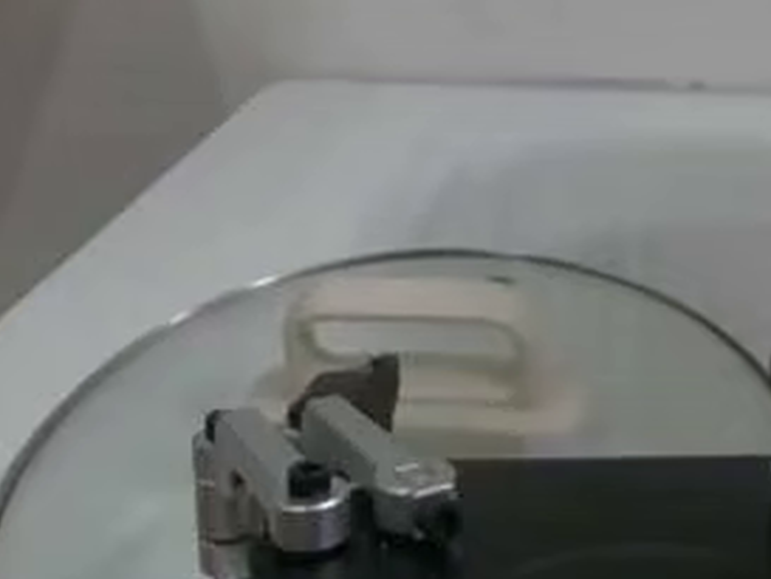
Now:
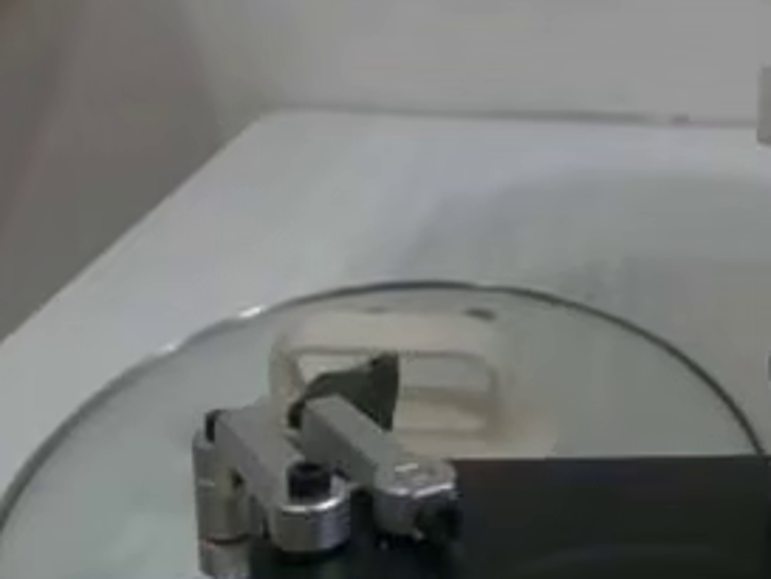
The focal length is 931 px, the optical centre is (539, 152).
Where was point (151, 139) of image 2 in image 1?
[155, 110]
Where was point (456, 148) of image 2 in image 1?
[467, 115]
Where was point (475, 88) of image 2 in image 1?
[486, 55]
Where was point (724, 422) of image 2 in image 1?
[756, 391]
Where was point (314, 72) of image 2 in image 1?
[321, 39]
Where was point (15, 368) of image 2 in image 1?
[19, 339]
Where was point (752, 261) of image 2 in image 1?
out of view
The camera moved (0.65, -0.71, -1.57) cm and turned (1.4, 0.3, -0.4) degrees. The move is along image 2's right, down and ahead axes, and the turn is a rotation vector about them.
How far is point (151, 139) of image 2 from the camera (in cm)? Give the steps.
In image 1: (155, 110)
Lens distortion: small
With the camera's turn undone = (155, 110) rotated by (-1.4, -0.3, 0.4) degrees = (150, 130)
Parallax in y = 130 - 139 = -9 px, too small to triangulate
Estimated depth ≈ 77.6 cm
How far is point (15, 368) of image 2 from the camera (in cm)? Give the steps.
In image 1: (19, 339)
Lens distortion: small
With the camera's turn undone = (19, 339) rotated by (-1.4, -0.3, 0.4) degrees = (8, 360)
Parallax in y = 360 - 368 = -8 px, too small to triangulate
Estimated depth ≈ 42.6 cm
